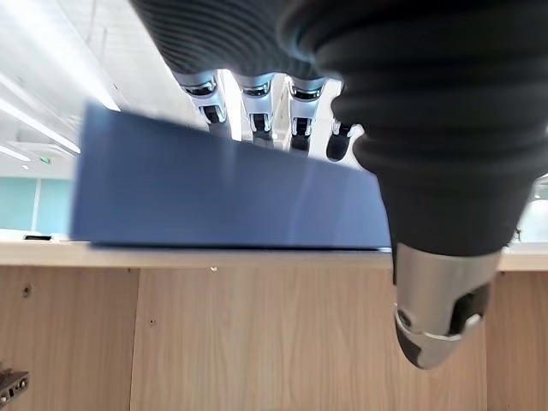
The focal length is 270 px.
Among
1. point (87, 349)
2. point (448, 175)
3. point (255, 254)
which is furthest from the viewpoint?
point (87, 349)

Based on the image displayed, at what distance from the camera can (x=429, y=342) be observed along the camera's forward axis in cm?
8.1

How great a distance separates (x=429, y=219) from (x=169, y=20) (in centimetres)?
8.4

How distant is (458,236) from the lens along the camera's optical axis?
6.3 cm

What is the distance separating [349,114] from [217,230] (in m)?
0.048

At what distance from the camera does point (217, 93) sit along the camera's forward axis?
0.439 feet

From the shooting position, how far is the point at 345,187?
0.110 m

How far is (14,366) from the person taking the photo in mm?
221

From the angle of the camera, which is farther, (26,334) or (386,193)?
(26,334)

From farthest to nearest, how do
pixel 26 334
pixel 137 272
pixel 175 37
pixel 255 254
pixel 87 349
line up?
pixel 137 272 → pixel 87 349 → pixel 26 334 → pixel 255 254 → pixel 175 37

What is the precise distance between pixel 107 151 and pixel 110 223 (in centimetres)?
1.7

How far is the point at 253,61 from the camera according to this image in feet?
0.282

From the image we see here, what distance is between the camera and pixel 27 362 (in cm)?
23.6

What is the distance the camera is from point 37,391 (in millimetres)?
246

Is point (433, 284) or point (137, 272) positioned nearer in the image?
point (433, 284)

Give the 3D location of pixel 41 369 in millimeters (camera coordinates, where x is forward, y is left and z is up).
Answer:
(253, 229, -143)

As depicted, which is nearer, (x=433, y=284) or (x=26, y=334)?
(x=433, y=284)

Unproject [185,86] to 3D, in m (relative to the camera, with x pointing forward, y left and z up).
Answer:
(0.109, 0.039, 0.054)

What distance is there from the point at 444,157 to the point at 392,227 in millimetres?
27

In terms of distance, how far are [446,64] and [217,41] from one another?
6.1 cm

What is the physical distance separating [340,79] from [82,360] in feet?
1.349

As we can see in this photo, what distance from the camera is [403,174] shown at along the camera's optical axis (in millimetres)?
63

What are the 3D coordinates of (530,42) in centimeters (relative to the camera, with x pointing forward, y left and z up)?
(4.2, -3.9, 2.8)
